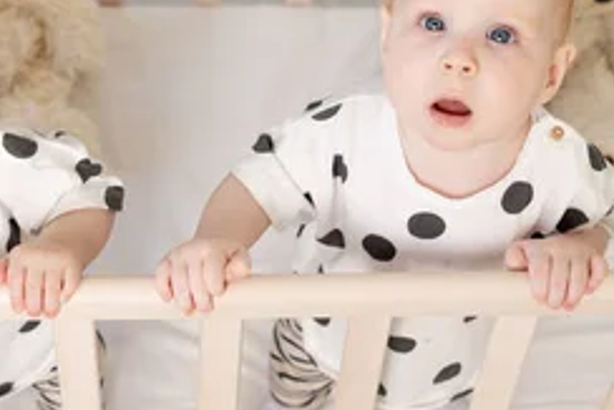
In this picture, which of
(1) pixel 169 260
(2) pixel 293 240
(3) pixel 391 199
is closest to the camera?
(1) pixel 169 260

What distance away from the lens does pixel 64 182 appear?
3.39 ft

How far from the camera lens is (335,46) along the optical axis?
1.50 metres

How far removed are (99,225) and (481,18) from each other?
0.29m

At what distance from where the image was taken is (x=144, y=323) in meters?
1.29

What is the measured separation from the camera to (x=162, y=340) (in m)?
1.28

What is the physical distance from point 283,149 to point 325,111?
41 millimetres

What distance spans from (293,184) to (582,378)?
0.36m

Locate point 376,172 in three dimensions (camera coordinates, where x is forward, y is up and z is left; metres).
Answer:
(1.08, 0.02, -0.05)

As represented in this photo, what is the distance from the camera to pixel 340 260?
1131 millimetres

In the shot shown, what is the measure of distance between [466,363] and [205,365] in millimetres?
291

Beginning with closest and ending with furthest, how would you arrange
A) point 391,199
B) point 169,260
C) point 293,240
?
point 169,260
point 391,199
point 293,240

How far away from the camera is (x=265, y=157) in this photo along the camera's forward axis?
3.57ft

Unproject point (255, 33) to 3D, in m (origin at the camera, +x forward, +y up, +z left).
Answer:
(1.50, 0.17, 0.05)

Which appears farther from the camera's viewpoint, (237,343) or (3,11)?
(3,11)

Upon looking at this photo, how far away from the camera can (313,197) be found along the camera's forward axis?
1096 mm

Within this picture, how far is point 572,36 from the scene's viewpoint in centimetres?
143

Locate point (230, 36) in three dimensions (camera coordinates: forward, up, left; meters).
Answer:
(1.50, 0.17, 0.08)

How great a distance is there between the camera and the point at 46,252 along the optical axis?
0.87 meters

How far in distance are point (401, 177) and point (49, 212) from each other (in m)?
0.25

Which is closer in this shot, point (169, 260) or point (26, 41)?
point (169, 260)

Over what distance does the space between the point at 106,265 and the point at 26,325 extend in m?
0.25
